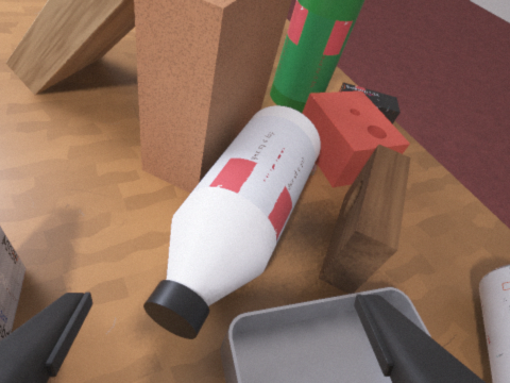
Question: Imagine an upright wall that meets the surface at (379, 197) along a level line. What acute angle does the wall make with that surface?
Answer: ~90 degrees

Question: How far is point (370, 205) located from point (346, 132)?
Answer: ~3.6 inches

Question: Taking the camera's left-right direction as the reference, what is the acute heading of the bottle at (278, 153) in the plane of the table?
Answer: ~66 degrees

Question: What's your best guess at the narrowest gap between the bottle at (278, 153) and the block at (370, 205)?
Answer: ~1.4 inches

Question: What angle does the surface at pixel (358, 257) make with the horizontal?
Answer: ~90 degrees

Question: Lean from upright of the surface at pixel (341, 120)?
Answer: ~90 degrees

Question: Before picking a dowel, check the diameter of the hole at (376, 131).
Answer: ~0.7 inches

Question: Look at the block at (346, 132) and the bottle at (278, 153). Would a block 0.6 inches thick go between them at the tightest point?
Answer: yes

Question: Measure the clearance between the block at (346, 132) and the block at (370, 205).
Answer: ~0.4 inches

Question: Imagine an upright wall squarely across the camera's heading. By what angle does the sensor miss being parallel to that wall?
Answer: ~47 degrees

